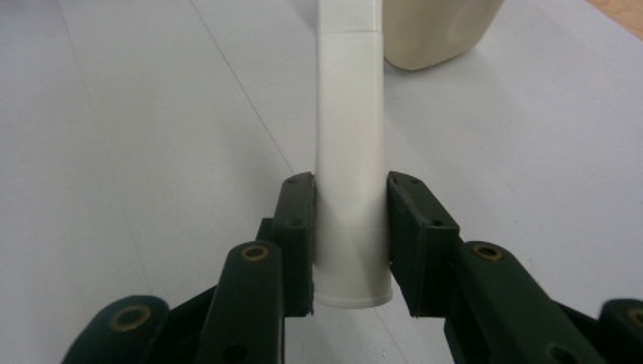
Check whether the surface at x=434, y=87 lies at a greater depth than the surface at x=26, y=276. yes
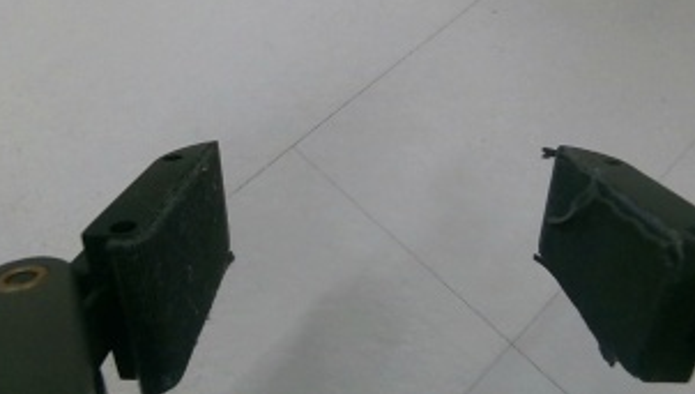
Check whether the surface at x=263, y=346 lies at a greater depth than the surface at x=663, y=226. yes
